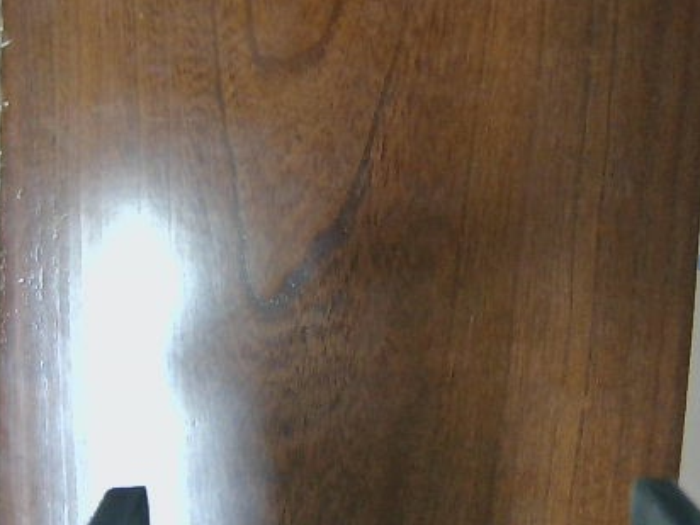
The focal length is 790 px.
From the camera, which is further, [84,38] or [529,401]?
[529,401]

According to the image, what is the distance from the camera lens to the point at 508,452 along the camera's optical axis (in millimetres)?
302

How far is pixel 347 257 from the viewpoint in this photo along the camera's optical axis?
0.956ft

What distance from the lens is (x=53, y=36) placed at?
278 mm

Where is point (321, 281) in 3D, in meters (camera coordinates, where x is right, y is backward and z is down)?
(-0.010, -0.292, 0.007)

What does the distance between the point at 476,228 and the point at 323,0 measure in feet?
0.327

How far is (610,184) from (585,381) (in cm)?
7.4

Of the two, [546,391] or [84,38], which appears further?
[546,391]

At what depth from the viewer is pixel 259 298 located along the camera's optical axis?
11.52 inches

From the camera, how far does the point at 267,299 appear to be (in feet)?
0.960

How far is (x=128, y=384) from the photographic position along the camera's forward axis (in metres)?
0.295

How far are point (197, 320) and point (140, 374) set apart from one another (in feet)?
0.098

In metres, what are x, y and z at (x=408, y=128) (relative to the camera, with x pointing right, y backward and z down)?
(0.021, -0.286, -0.049)

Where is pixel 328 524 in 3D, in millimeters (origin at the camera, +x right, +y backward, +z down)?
(-8, -304, 99)

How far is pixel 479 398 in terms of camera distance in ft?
0.981

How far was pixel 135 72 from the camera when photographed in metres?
0.281

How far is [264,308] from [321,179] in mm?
53

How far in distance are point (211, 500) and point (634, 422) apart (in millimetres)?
161

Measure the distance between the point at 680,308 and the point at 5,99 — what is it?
0.849 feet

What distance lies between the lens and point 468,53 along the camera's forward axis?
283 mm
